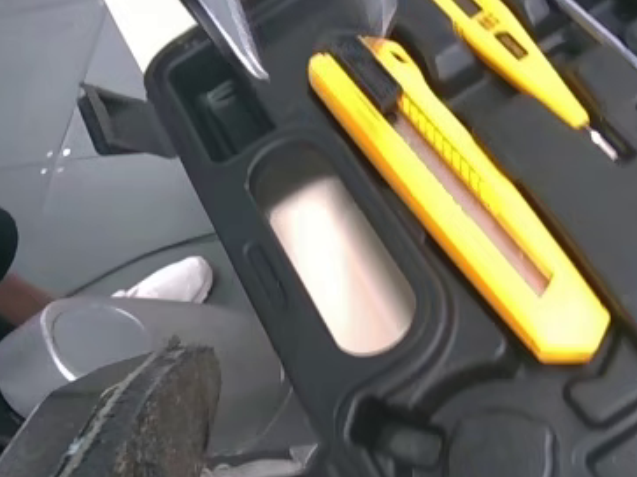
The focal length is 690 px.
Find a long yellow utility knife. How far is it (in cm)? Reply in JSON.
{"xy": [365, 79], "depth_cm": 22.3}
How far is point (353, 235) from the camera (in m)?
0.23
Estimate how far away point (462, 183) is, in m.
0.21
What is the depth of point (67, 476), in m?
0.06
